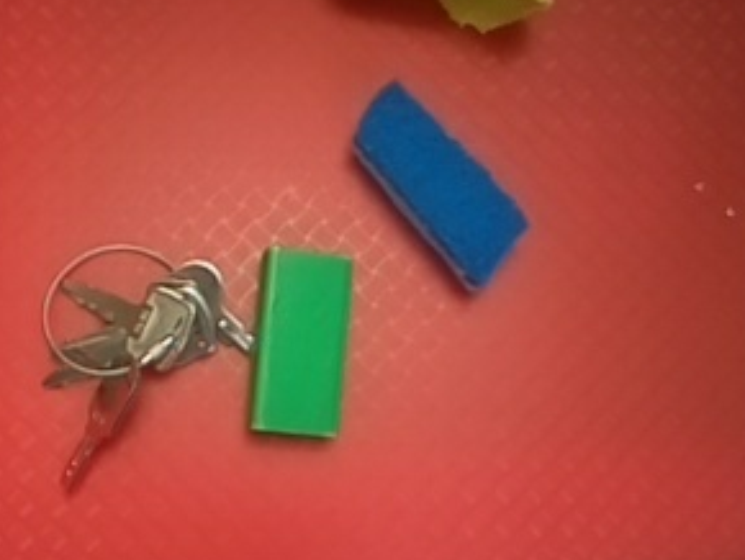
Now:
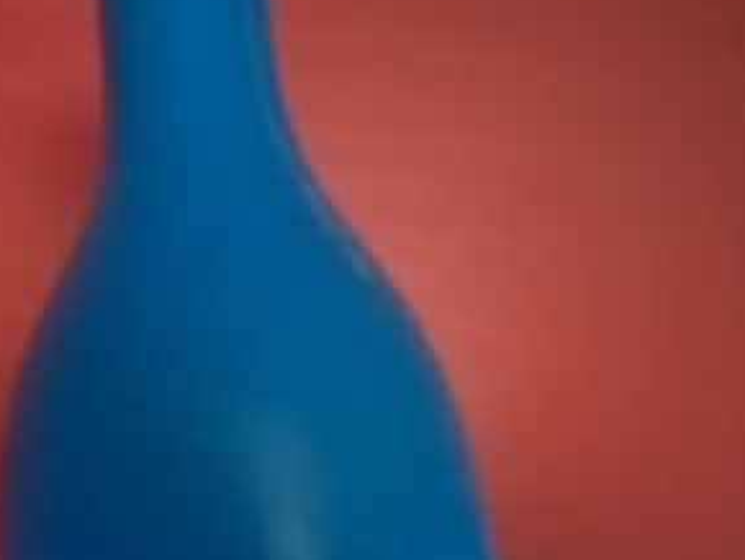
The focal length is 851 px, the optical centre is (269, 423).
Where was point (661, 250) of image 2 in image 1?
[247, 105]
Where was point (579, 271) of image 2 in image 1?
[213, 115]
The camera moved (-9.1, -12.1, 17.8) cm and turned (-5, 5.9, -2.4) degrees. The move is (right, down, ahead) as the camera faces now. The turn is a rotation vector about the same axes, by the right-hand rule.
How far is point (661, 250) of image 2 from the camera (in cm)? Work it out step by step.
Same point in image 1: (247, 105)
Lens distortion: small
Corrected for the turn = (247, 105) rotated by (5, -5.9, 2.4) degrees = (172, 12)
Disparity in x = 172 - 661 = -489 px
Pixels from centre = 172 - 269 = -97 px
Depth = (focal length * move right - pixels from centre * move ahead) / disparity = (851 * (-9.1) - (-97) * 17.8) / (-489) = (-7744.1 - (-1726.6)) / (-489) = -6017.5 / (-489) = 12.3 cm
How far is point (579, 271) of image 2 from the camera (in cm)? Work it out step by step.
Same point in image 1: (213, 115)
Lens distortion: small
Corrected for the turn = (213, 115) rotated by (5, -5.9, 2.4) degrees = (136, 20)
Disparity in x = 136 - 579 = -443 px
Pixels from centre = 136 - 269 = -133 px
Depth = (focal length * move right - pixels from centre * move ahead) / disparity = (851 * (-9.1) - (-133) * 17.8) / (-443) = (-7744.1 - (-2367.4)) / (-443) = -5376.7 / (-443) = 12.1 cm
